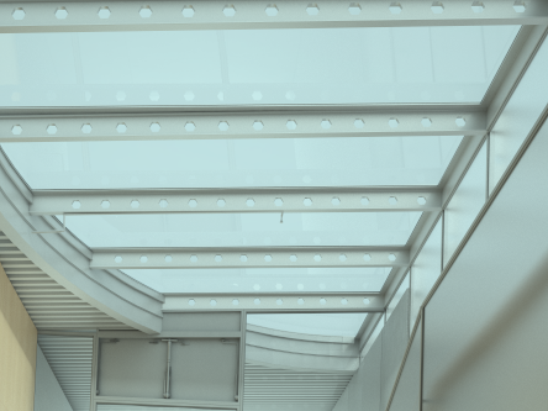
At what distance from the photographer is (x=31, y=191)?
11496 millimetres

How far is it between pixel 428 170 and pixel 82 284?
421 centimetres

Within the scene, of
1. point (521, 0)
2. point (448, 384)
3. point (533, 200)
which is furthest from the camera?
point (521, 0)

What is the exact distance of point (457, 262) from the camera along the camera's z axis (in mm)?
3741

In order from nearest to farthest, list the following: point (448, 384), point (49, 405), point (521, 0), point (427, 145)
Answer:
point (448, 384) → point (521, 0) → point (427, 145) → point (49, 405)

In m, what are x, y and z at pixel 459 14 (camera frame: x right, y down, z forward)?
(1.33, -1.28, 8.63)

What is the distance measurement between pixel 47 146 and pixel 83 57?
1600 mm

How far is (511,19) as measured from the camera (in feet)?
28.3

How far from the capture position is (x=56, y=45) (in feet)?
29.7

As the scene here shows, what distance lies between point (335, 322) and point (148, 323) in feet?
8.40

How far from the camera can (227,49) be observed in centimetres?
925

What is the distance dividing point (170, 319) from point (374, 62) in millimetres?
6156

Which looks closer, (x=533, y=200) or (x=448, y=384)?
(x=533, y=200)

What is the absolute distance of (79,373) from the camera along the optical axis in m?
14.3

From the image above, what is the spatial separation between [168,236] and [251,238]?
0.97m

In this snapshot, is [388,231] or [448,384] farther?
[388,231]

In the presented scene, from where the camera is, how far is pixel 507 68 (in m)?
9.69

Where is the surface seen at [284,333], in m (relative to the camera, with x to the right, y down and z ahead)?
(0.15, 1.66, 14.72)

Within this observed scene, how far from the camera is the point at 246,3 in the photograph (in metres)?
8.55

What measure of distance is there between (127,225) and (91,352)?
8.81 ft

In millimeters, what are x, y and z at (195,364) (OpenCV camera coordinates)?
(-1056, 2046, 14498)

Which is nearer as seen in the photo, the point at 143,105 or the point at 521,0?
the point at 521,0

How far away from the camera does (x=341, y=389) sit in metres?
14.5
